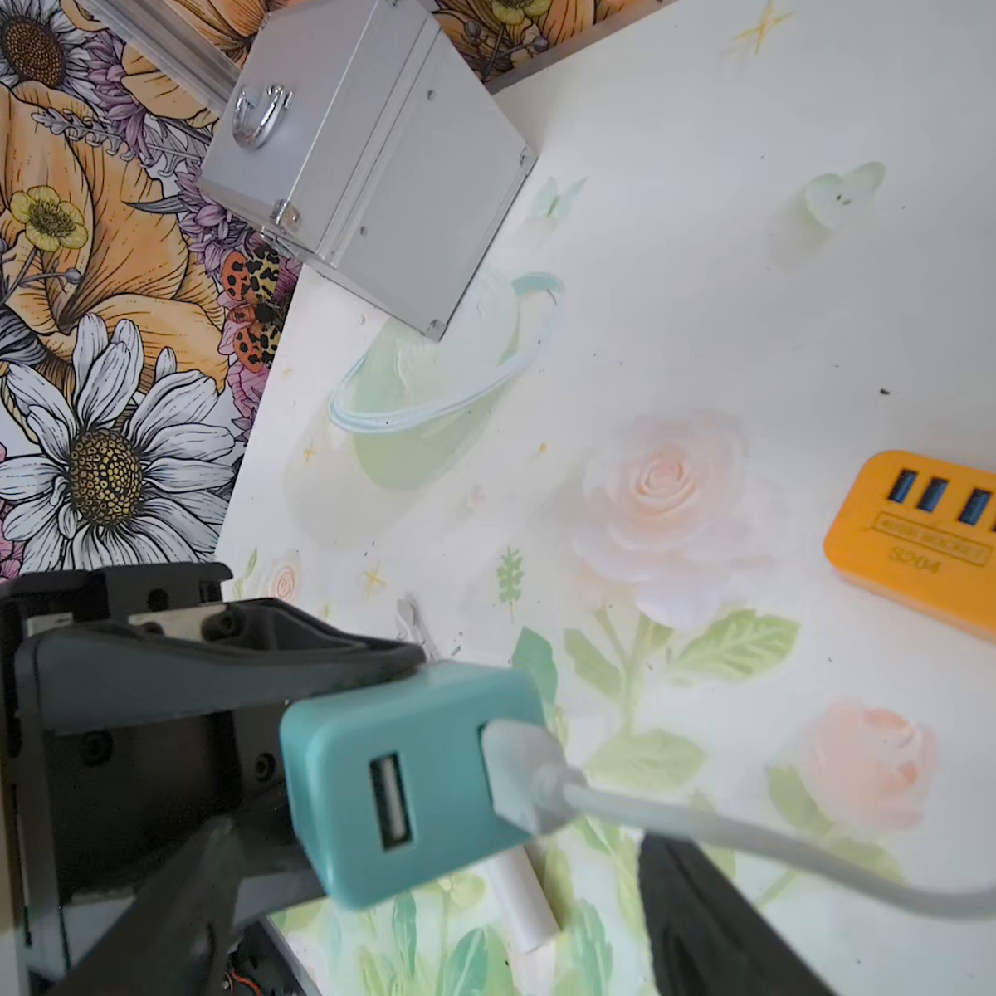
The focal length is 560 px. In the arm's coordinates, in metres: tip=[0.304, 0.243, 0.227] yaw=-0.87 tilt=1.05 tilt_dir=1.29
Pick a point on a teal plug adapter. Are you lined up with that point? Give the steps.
Teal plug adapter: at (387, 783)
Where the gripper would land, going straight down: (457, 835)
Gap right in the picture ≈ -0.006 m
Gap up in the picture ≈ 0.008 m
Picture right, in the arm's axes = (cos(yaw), sin(yaw)) = (cos(-0.87), sin(-0.87)) = (0.645, -0.764)
Picture up, in the arm's axes = (-sin(yaw), cos(yaw)) = (0.764, 0.645)
Move = gap right * picture right + gap up * picture up = -0.006 * (0.645, -0.764) + 0.008 * (0.764, 0.645) = (0.002, 0.010) m
Target = tip + move = (0.304, 0.243) + (0.002, 0.010) = (0.306, 0.253) m
Distance to move = sqrt(0.002^2 + 0.010^2) = 0.010 m
Lined up (within 0.02 m)? 0.010 < 0.02, so yes
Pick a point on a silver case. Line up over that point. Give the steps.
Silver case: at (387, 171)
Where the gripper would land, going straight down: (457, 835)
Gap right in the picture ≈ -0.160 m
Gap up in the picture ≈ 0.368 m
Picture right, in the arm's axes = (cos(yaw), sin(yaw)) = (cos(-0.87), sin(-0.87)) = (0.645, -0.764)
Picture up, in the arm's axes = (-sin(yaw), cos(yaw)) = (0.764, 0.645)
Move = gap right * picture right + gap up * picture up = -0.160 * (0.645, -0.764) + 0.368 * (0.764, 0.645) = (0.178, 0.360) m
Target = tip + move = (0.304, 0.243) + (0.178, 0.360) = (0.482, 0.603) m
Distance to move = sqrt(0.178^2 + 0.360^2) = 0.402 m
Already lined up (within 0.02 m)? 0.402 >= 0.02, so no
